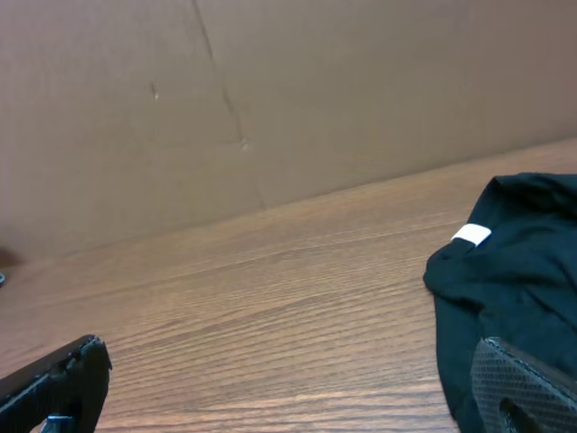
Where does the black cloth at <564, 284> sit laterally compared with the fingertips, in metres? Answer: right: 0.204
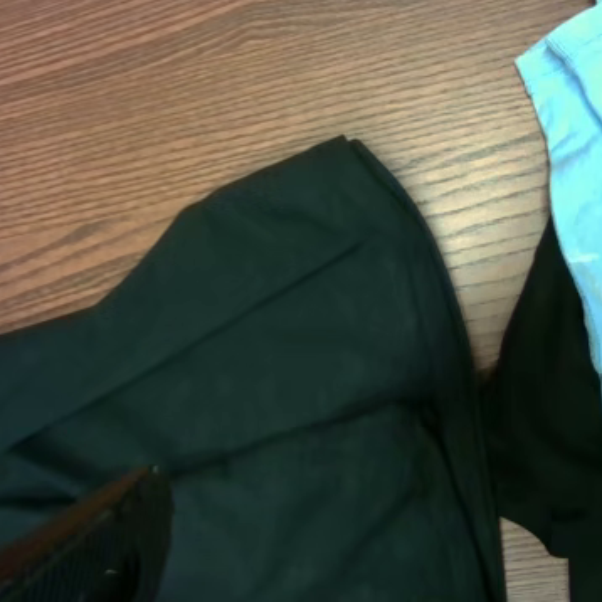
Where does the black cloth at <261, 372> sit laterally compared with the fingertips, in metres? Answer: left: 0.069
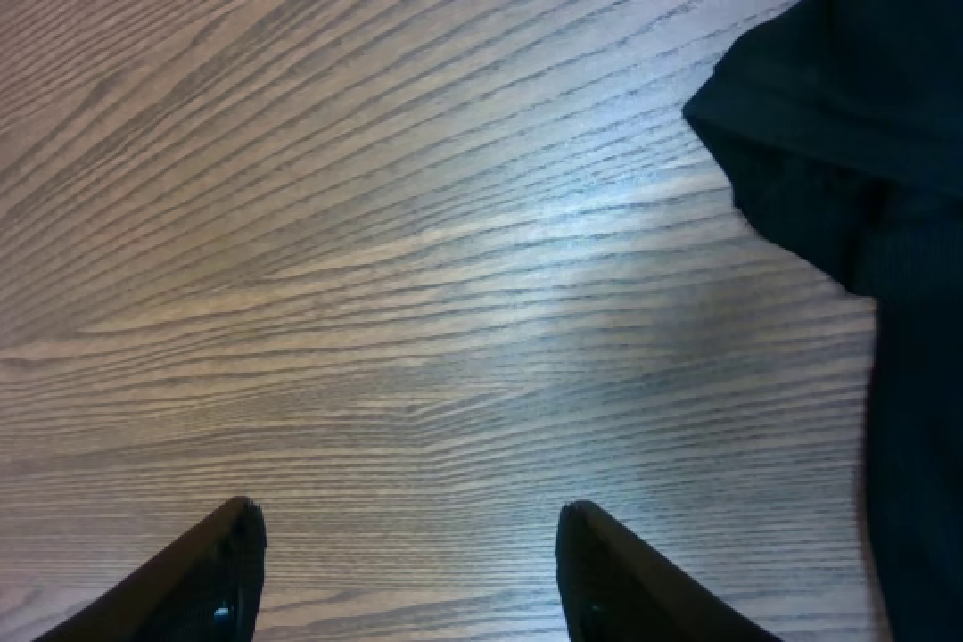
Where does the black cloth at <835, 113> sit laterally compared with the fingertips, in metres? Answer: right: 0.124
